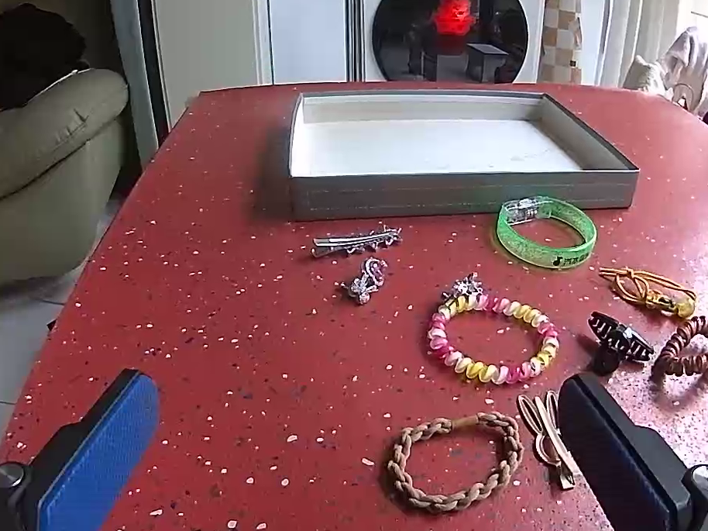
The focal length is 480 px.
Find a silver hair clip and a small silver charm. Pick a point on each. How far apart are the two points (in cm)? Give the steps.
Silver hair clip: at (352, 243), depth ≈ 31.9 cm
Small silver charm: at (369, 281), depth ≈ 28.5 cm
Difference across the image ≈ 2.5 cm
Depth difference = 31.9 − 28.5 = 3.4 cm
Distance = √(difference across the image² + depth difference²) = √(2.5² + 3.4²) = 4.2 cm
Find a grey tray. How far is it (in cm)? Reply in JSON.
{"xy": [365, 152], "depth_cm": 45.0}
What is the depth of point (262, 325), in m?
0.266
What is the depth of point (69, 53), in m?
1.112
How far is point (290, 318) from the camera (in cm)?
27.1
